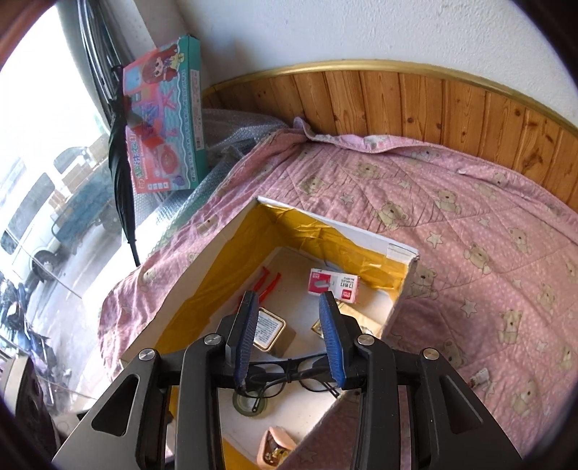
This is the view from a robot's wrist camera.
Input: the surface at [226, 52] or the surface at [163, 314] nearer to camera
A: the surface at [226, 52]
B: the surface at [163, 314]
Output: B
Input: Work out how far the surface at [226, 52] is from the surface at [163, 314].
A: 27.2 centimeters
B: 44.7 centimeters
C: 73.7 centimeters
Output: C
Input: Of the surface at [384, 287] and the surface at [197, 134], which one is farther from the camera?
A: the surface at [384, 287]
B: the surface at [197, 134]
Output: B
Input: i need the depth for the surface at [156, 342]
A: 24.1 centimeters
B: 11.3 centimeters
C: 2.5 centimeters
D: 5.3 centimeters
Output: A
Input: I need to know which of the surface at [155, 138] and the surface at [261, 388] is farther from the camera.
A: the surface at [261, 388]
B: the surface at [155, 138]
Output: B
